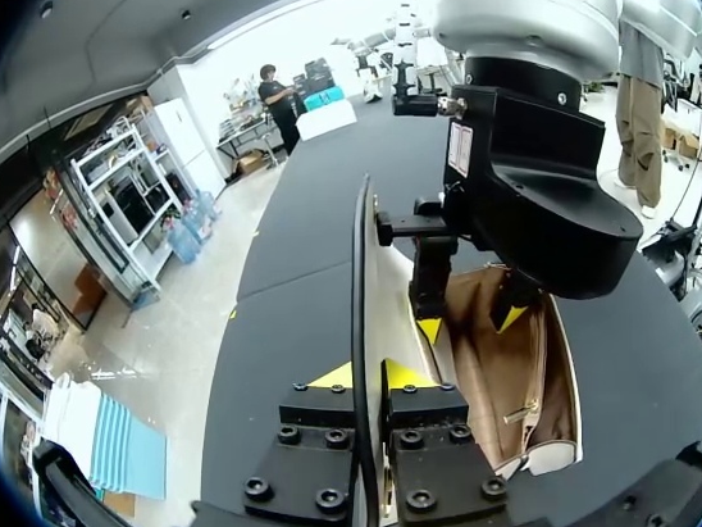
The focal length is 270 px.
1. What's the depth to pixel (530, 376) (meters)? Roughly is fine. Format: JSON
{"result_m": 0.2}
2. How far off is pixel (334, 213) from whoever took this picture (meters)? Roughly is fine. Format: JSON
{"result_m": 0.6}
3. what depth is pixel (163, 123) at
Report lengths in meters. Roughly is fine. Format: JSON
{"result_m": 3.0}
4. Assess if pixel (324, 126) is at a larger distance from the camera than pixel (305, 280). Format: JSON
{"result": true}
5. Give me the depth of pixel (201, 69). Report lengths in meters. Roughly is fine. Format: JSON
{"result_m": 3.5}
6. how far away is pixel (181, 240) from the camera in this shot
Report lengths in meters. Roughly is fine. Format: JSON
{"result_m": 2.7}
